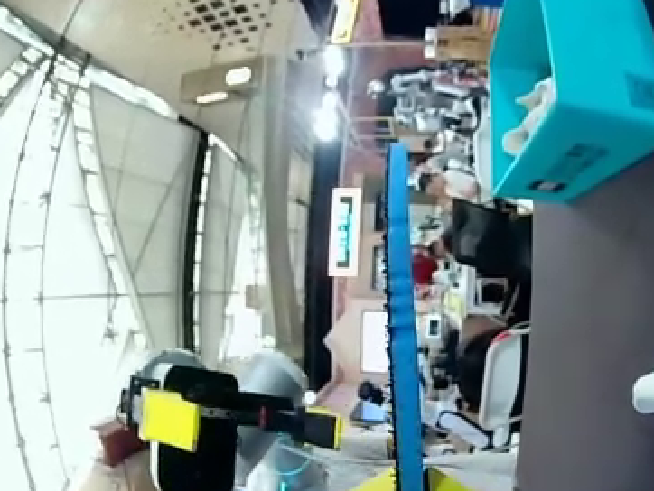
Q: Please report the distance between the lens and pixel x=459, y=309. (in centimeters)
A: around 267.7 centimeters
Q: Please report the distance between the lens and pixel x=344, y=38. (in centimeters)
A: around 571.9 centimeters
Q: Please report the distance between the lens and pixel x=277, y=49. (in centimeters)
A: around 622.8 centimeters
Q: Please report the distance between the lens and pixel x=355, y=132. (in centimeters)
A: around 710.8 centimeters
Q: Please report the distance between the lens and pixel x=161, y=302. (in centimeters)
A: around 582.8 centimeters
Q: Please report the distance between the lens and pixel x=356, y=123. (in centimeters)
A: around 709.3 centimeters
